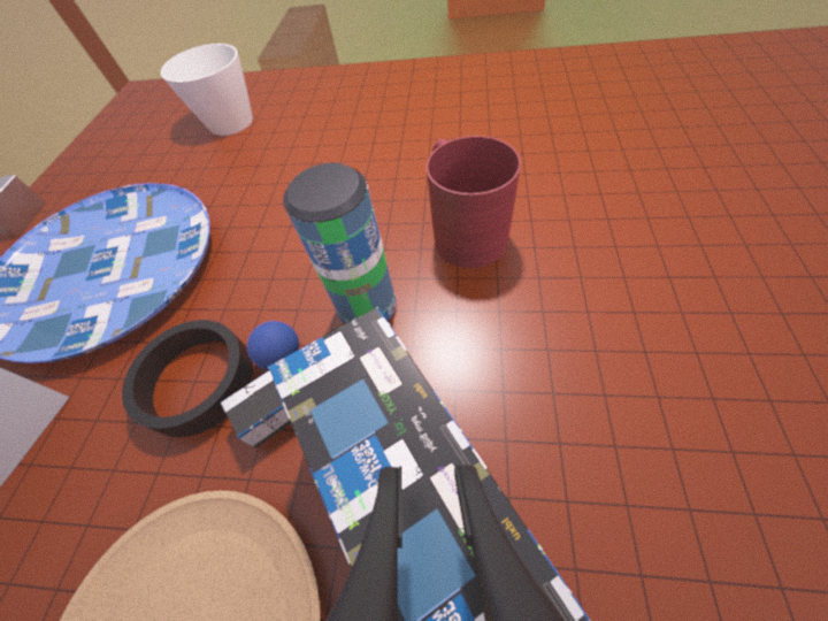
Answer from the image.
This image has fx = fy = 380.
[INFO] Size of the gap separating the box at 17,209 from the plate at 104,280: 45 millimeters
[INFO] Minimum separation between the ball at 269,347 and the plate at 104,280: 105 millimeters
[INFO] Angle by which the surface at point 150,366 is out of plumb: 0°
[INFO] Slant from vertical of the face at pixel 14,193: 0°
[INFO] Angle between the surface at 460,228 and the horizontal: 89°
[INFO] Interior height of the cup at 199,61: 73 millimeters
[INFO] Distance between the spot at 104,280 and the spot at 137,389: 167 millimeters
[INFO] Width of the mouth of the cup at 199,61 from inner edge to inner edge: 93 millimeters
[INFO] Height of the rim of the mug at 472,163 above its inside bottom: 80 millimeters
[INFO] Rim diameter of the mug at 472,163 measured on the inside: 72 millimeters
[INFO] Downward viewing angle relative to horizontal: 56°
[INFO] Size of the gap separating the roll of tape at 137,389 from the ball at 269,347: 7 millimeters
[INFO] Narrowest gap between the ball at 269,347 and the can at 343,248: 37 millimeters
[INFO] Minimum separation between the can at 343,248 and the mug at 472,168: 59 millimeters
